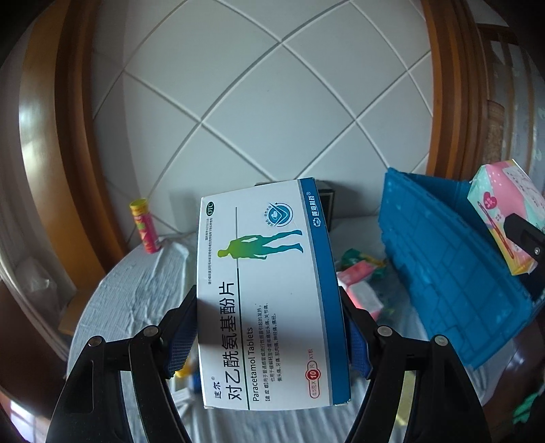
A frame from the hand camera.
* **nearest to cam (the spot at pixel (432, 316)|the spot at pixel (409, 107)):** The spot at pixel (432, 316)
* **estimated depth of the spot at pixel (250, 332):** 8 centimetres
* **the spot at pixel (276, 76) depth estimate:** 59 centimetres
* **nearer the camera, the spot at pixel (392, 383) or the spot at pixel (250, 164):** The spot at pixel (392, 383)
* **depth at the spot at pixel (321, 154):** 77 centimetres
